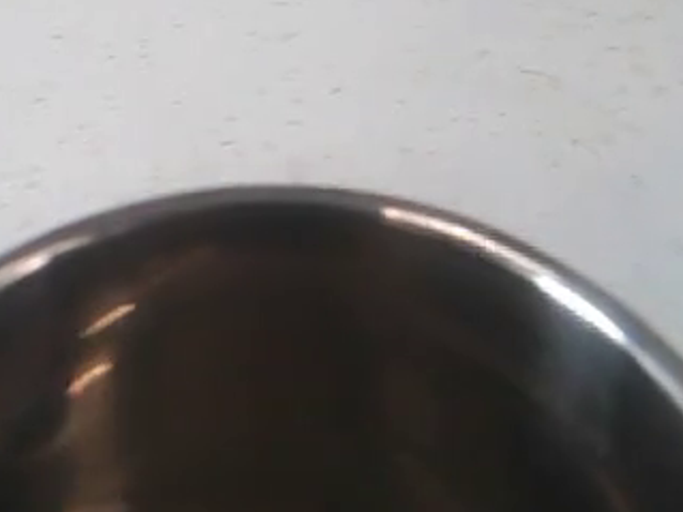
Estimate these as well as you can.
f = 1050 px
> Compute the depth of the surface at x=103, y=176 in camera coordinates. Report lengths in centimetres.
36.6cm
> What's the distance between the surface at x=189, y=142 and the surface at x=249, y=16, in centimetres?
7.5cm
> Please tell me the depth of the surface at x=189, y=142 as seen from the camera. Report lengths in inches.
14.7in
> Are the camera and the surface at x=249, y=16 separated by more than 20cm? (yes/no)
yes
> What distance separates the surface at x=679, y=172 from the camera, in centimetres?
34.8cm
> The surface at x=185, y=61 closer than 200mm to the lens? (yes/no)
no
